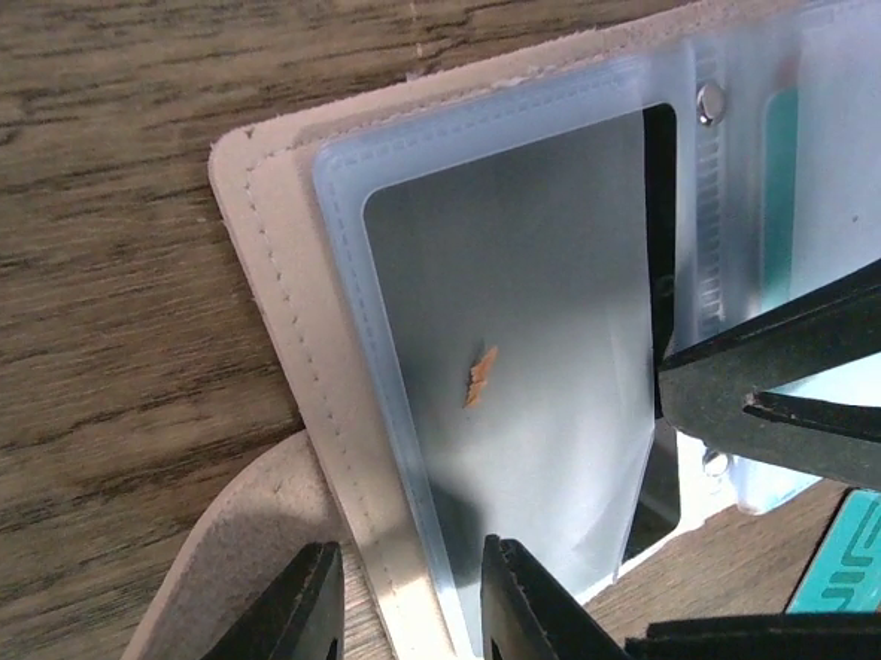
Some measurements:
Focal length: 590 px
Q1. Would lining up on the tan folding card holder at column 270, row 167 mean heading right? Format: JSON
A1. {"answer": false}

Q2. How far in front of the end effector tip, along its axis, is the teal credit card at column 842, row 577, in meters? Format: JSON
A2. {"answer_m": 0.061}

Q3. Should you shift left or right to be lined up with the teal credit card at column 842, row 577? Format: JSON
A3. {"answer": "right"}

